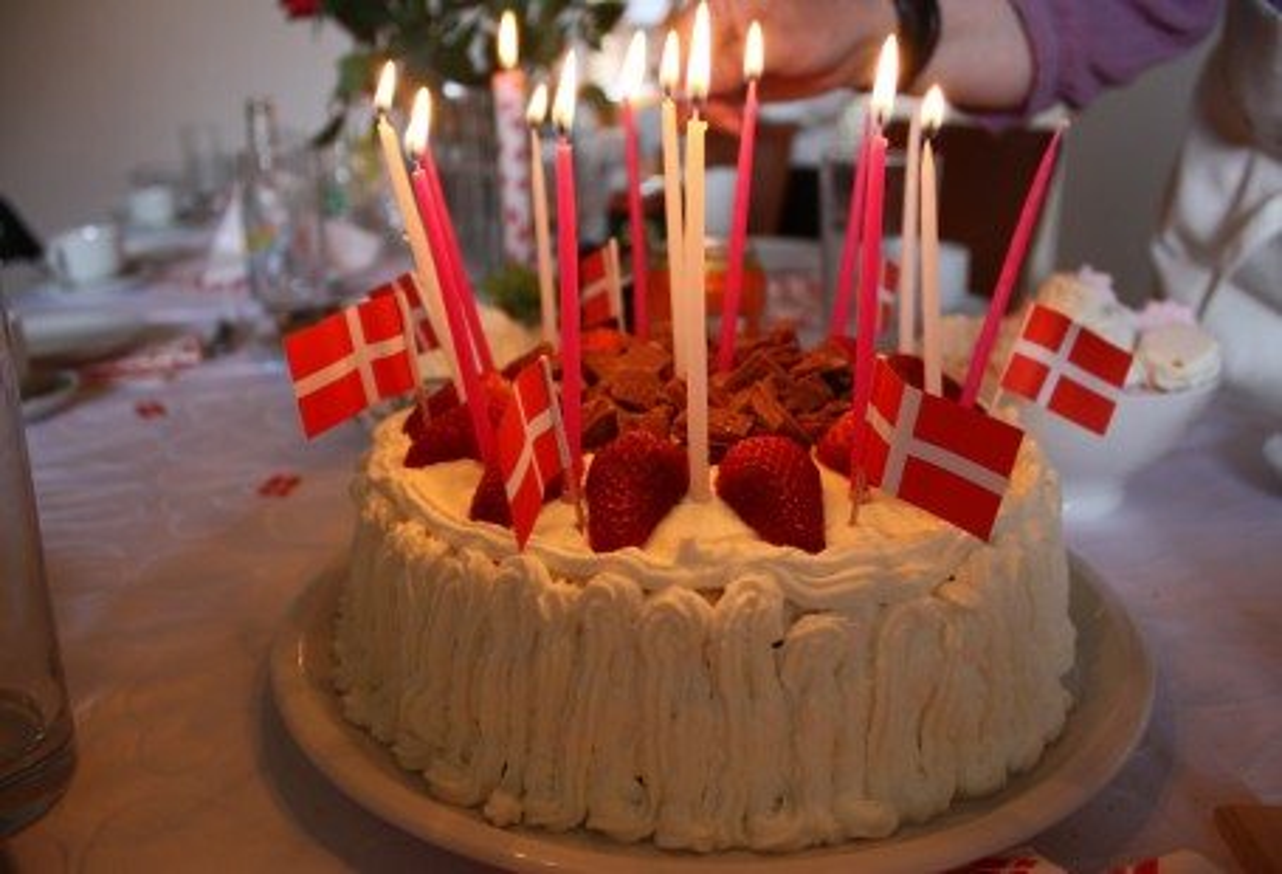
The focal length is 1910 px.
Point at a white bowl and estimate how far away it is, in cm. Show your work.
Pixel: (1117, 446)
Opposite edges: (1058, 469), (1218, 384)
Size in the image = √((1218 - 1058)² + (469 - 384)²) = 181 px
Real size ≈ 8.3 cm
Depth = focal length · real size / size in the image = 1910 · 8.3 / 181 = 87.6 cm
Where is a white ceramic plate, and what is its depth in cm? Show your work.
Pixel: (80, 334)
Opposite edges: (23, 336), (145, 331)
Size in the image = √((145 - 23)² + (336 - 331)²) = 122 px
Real size ≈ 7.8 cm
Depth = focal length · real size / size in the image = 1910 · 7.8 / 122 = 122.1 cm
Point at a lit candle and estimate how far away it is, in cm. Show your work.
Pixel: (874, 241)
Opposite edges: (857, 466), (891, 38)
Size in the image = √((891 - 857)² + (466 - 38)²) = 429 px
Real size ≈ 15.4 cm
Depth = focal length · real size / size in the image = 1910 · 15.4 / 429 = 68.6 cm
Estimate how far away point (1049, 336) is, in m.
0.768
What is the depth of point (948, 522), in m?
0.668
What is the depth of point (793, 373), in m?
0.776
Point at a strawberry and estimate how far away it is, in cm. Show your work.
Pixel: (632, 489)
Opposite edges: (598, 551), (663, 441)
Size in the image = √((663 - 598)² + (551 - 441)²) = 128 px
Real size ≈ 4.5 cm
Depth = focal length · real size / size in the image = 1910 · 4.5 / 128 = 67.1 cm
